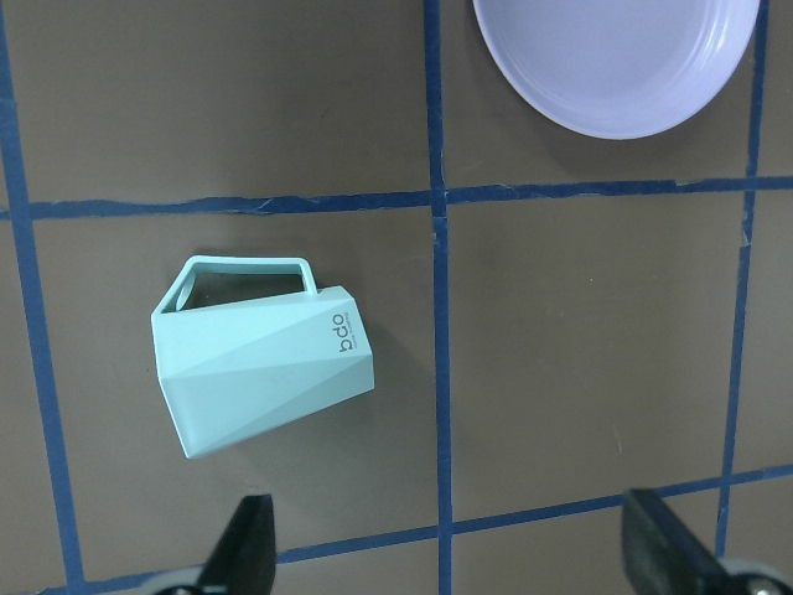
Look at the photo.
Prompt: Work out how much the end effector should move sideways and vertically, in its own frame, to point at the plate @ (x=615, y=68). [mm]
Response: right: 128 millimetres and up: 184 millimetres

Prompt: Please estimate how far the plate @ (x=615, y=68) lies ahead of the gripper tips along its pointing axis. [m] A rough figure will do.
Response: 0.24 metres

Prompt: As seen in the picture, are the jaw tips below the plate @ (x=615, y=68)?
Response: yes

